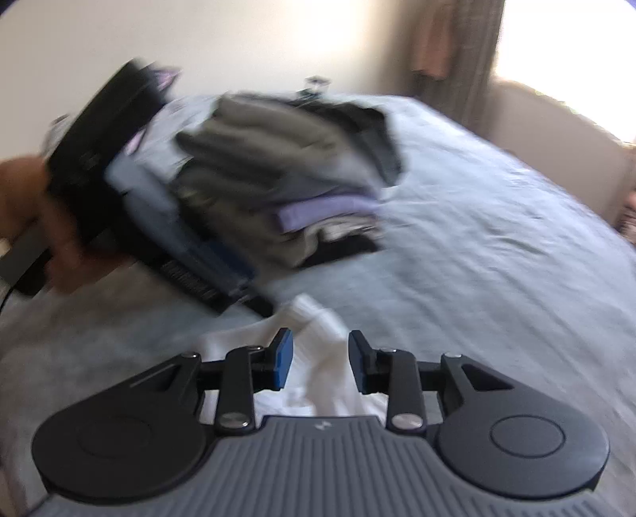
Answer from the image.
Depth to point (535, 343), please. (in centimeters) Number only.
27.2
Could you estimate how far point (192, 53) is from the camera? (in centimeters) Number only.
118.2
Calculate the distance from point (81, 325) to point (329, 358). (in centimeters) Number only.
21.6
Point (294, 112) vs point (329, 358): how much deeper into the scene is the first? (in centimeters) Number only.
5.8
